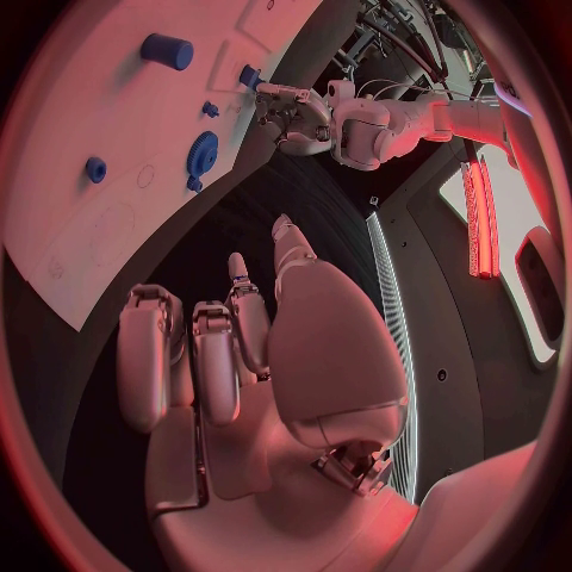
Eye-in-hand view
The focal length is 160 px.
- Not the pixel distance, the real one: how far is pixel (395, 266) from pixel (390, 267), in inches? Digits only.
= 2.6
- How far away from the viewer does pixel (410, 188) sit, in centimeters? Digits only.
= 185.7
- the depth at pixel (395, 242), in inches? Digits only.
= 69.8
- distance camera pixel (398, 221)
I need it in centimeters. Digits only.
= 185.0
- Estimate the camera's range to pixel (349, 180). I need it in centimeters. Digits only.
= 224.2
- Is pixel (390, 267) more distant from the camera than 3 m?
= No.
